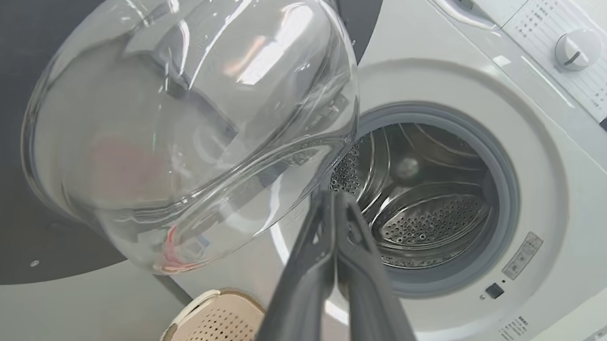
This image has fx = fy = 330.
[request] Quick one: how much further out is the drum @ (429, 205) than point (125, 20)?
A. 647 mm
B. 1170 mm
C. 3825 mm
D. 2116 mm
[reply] A
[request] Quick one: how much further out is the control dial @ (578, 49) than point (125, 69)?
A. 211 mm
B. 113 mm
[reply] A
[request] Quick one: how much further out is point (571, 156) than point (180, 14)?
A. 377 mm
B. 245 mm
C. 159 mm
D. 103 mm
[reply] B
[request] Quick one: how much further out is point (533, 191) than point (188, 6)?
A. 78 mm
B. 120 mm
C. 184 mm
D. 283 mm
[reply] D
